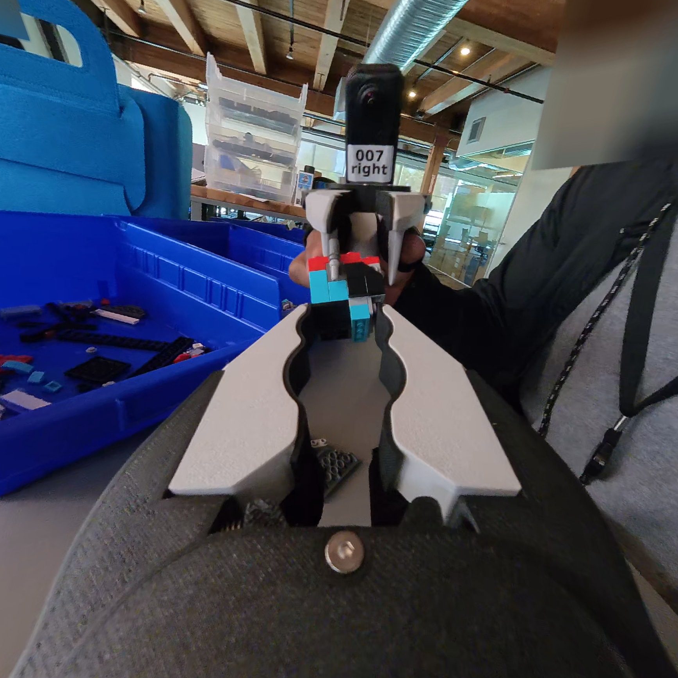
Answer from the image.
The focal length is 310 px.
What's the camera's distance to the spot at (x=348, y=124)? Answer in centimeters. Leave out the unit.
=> 25.7
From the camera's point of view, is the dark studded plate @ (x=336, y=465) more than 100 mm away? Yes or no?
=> Yes
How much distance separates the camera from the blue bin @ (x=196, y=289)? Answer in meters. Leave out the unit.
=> 0.345
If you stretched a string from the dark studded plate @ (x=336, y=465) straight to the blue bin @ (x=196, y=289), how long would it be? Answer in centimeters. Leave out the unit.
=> 24.2
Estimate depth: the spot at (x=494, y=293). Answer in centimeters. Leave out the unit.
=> 45.1
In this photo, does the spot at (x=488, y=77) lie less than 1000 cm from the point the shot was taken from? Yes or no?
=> Yes
